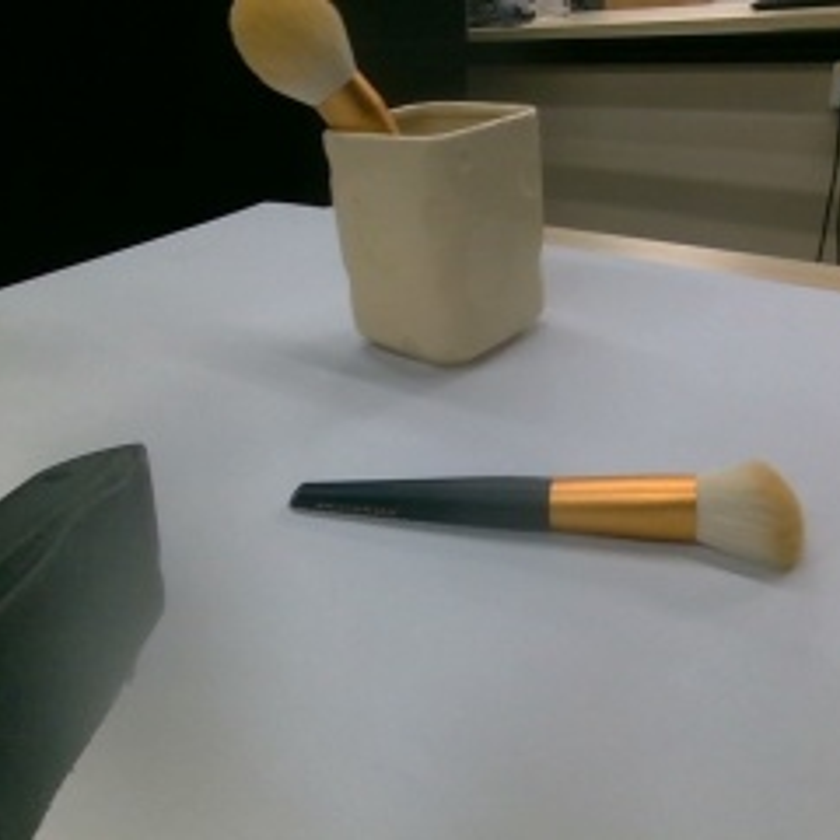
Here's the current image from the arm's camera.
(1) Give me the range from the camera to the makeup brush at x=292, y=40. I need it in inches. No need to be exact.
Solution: 12 inches
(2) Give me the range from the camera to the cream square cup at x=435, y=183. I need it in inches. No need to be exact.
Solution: 13 inches
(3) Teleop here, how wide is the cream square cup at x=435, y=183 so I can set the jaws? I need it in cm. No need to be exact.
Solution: 10 centimeters
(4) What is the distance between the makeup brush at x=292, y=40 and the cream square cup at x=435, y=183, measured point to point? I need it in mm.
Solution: 83 millimeters
